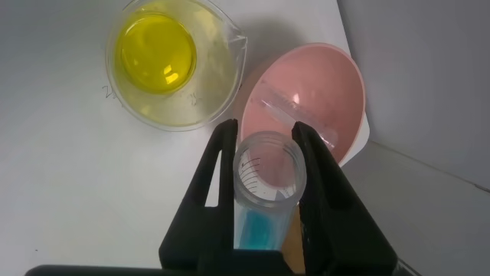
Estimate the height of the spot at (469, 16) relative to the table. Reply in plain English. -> The spot at (469, 16) is 13.2 cm above the table.
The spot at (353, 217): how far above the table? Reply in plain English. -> Relative to the table, the height of the spot at (353, 217) is 21.6 cm.
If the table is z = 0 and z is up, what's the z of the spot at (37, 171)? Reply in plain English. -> Measured up from the table, the spot at (37, 171) is at 0.0 cm.
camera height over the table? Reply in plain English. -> The camera is 25.5 cm above the table.
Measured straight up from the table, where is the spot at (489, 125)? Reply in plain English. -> Measured up from the table, the spot at (489, 125) is at 15.0 cm.
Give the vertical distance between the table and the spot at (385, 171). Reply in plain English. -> Relative to the table, the height of the spot at (385, 171) is 2.6 cm.
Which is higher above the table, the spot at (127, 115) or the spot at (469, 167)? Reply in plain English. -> Of the spot at (127, 115) and the spot at (469, 167), the spot at (469, 167) is higher.
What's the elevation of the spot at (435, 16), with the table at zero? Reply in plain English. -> Relative to the table, the height of the spot at (435, 16) is 10.6 cm.
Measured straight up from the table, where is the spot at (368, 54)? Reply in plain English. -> Relative to the table, the height of the spot at (368, 54) is 2.6 cm.
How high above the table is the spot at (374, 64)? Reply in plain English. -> Relative to the table, the height of the spot at (374, 64) is 3.2 cm.
